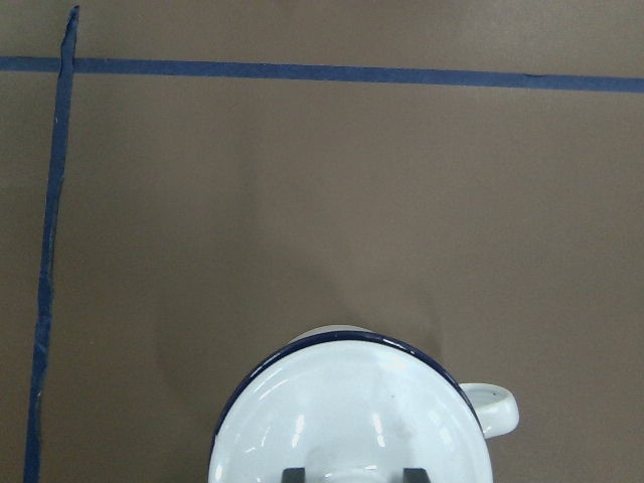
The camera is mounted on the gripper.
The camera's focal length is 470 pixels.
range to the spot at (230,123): 0.298 m.
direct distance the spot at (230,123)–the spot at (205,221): 0.065 m.
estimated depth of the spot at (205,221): 0.294 m.
